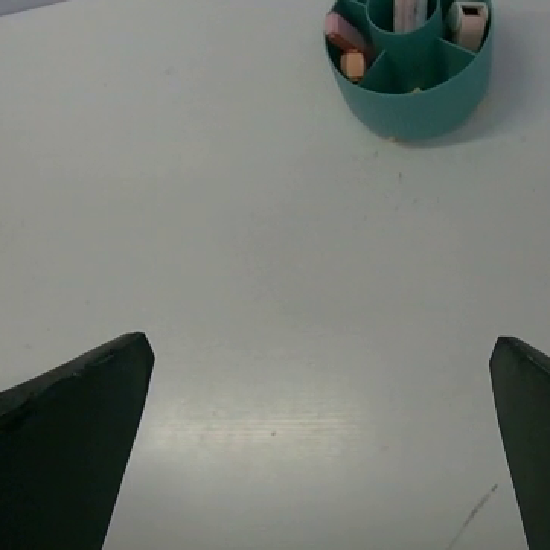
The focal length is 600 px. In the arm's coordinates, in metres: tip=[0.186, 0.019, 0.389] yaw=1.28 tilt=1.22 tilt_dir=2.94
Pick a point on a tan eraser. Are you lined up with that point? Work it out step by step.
Tan eraser: pixel (352, 61)
Spot straight below the gripper: (443, 442)
Gap right in the image ~ -0.049 m
Gap up in the image ~ 0.301 m
Image right, in the arm's axes = (cos(yaw), sin(yaw)) = (cos(1.28), sin(1.28)) = (0.287, 0.958)
Image up, in the arm's axes = (-sin(yaw), cos(yaw)) = (-0.958, 0.287)
Move = gap right * image right + gap up * image up = -0.049 * (0.287, 0.958) + 0.301 * (-0.958, 0.287) = (-0.302, 0.039) m
Target = tip + move = (0.186, 0.019) + (-0.302, 0.039) = (-0.116, 0.058) m
Distance to move = sqrt((-0.302)**2 + 0.039**2) = 0.305 m
Lined up (within 0.02 m)? 0.305 >= 0.02, so no
